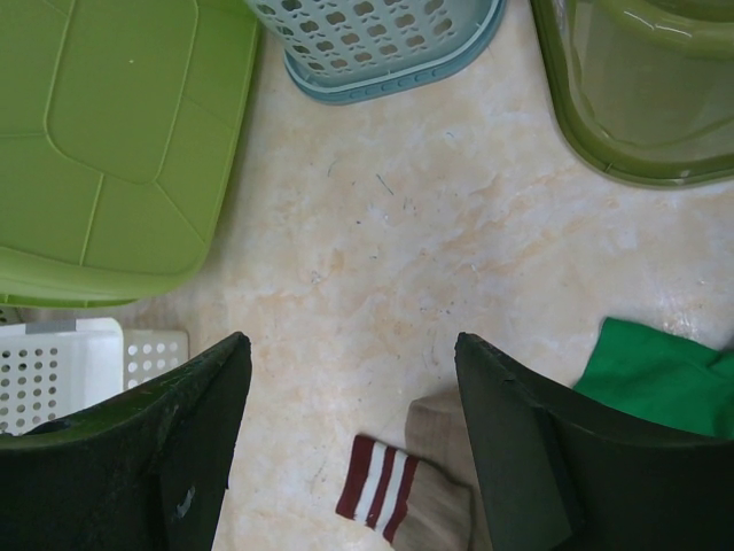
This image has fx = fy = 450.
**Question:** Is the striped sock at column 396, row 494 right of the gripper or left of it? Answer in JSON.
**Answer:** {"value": "right"}

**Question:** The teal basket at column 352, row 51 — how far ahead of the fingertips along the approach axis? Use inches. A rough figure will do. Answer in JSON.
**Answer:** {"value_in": 11}

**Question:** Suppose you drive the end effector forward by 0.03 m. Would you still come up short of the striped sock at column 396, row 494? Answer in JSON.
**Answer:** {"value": false}

